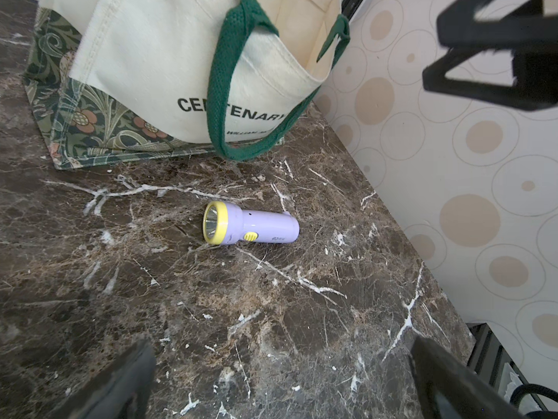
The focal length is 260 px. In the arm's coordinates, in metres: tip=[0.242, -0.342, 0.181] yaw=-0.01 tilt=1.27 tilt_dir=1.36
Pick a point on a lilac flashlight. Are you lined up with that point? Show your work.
Lilac flashlight: at (233, 224)
Going straight down, the gripper lands at: (164, 409)
Offset right in the picture ~ 0.017 m
Offset up in the picture ~ 0.147 m
Picture right, in the arm's axes = (cos(yaw), sin(yaw)) = (cos(-0.01), sin(-0.01)) = (1.000, -0.010)
Picture up, in the arm's axes = (-sin(yaw), cos(yaw)) = (0.010, 1.000)
Move = offset right * picture right + offset up * picture up = 0.017 * (1.000, -0.010) + 0.147 * (0.010, 1.000) = (0.018, 0.147) m
Target = tip + move = (0.242, -0.342) + (0.018, 0.147) = (0.260, -0.195) m
Distance to move = sqrt(0.018**2 + 0.147**2) = 0.148 m
Lined up (within 0.02 m)? 0.148 >= 0.02, so no
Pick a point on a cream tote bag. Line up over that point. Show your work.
Cream tote bag: at (174, 65)
Going straight down, the gripper lands at: (164, 409)
Offset right in the picture ~ -0.085 m, ignoring height (the point only appears right of the landing spot because of the viewpoint)
Offset up in the picture ~ 0.188 m
Picture right, in the arm's axes = (cos(yaw), sin(yaw)) = (cos(-0.01), sin(-0.01)) = (1.000, -0.010)
Picture up, in the arm's axes = (-sin(yaw), cos(yaw)) = (0.010, 1.000)
Move = offset right * picture right + offset up * picture up = -0.085 * (1.000, -0.010) + 0.188 * (0.010, 1.000) = (-0.083, 0.189) m
Target = tip + move = (0.242, -0.342) + (-0.083, 0.189) = (0.159, -0.153) m
Distance to move = sqrt((-0.083)**2 + 0.189**2) = 0.206 m
Lined up before moving (within 0.02 m)? 0.206 >= 0.02, so no
